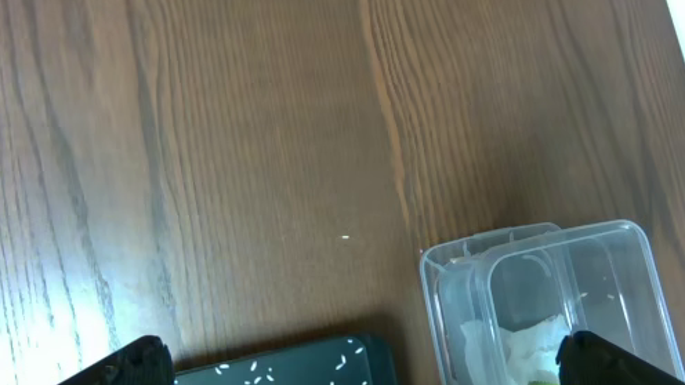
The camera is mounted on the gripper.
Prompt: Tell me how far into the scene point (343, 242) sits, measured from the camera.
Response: 37.8 centimetres.

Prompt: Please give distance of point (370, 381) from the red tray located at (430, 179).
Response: I can't tell, because I don't see any red tray.

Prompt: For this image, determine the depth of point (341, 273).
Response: 37.3 centimetres.

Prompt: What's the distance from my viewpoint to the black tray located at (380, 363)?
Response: 36.2 centimetres.

